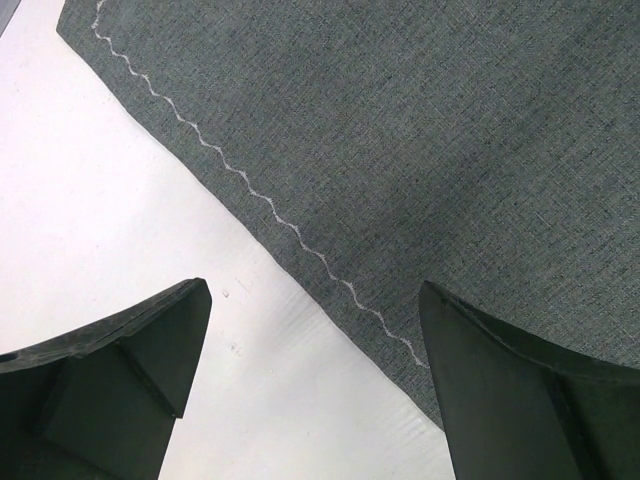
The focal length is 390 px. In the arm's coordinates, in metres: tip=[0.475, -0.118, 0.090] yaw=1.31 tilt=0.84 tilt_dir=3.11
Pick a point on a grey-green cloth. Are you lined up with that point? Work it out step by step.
Grey-green cloth: at (396, 145)
Going straight down, the gripper lands at: (346, 263)
Offset right in the picture ≈ 0.027 m
Offset up in the picture ≈ 0.064 m
Picture right, in the arm's axes = (cos(yaw), sin(yaw)) = (cos(1.31), sin(1.31)) = (0.258, 0.966)
Picture up, in the arm's axes = (-sin(yaw), cos(yaw)) = (-0.966, 0.258)
Move = offset right × picture right + offset up × picture up = 0.027 × (0.258, 0.966) + 0.064 × (-0.966, 0.258) = (-0.055, 0.043) m
Target = tip + move = (0.475, -0.118) + (-0.055, 0.043) = (0.420, -0.075) m
Length of the move = √((-0.055)² + 0.043²) = 0.070 m
Lined up (within 0.02 m)? 0.070 ≥ 0.02, so no
